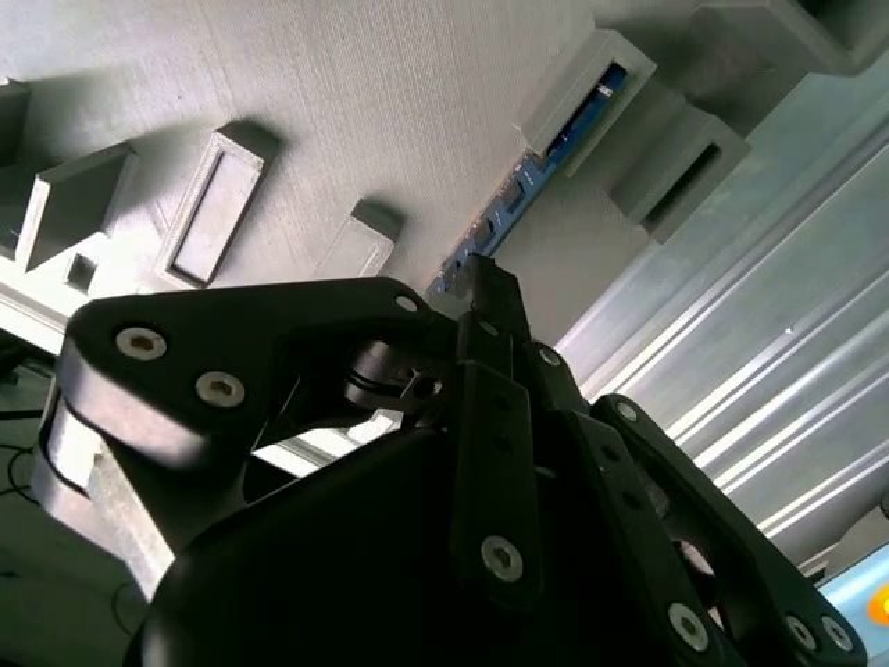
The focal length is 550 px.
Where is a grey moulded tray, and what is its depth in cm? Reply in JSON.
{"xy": [239, 156], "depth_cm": 16.6}
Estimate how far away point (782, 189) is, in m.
0.182
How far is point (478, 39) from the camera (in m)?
0.158
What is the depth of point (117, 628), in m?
1.658
